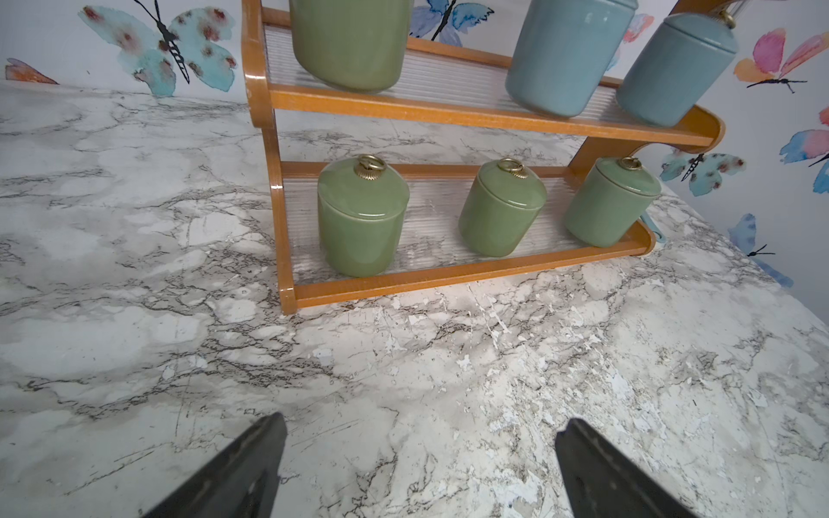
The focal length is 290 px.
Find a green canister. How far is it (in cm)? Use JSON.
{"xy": [361, 189], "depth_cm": 21.8}
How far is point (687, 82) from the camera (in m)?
0.291
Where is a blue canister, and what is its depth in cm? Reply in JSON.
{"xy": [571, 31], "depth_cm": 20.4}
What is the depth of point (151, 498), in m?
0.166
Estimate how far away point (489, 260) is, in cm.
34.0
